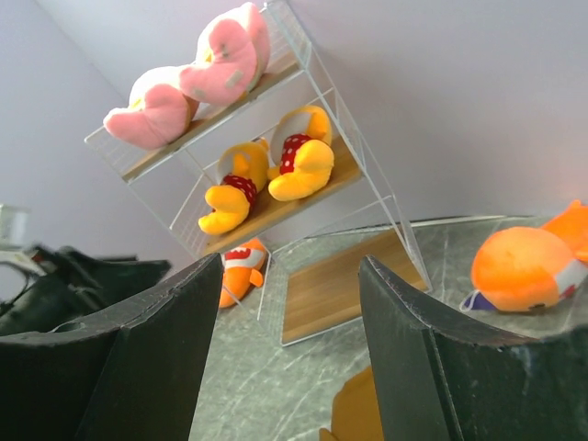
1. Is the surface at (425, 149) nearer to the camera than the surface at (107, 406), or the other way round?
The surface at (107, 406).
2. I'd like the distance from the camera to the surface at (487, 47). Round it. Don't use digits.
Forty-seven centimetres.
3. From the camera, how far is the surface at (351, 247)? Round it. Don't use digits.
Seventy-eight centimetres.
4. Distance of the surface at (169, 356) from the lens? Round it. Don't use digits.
Nine centimetres.
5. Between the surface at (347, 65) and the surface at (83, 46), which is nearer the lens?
The surface at (347, 65).
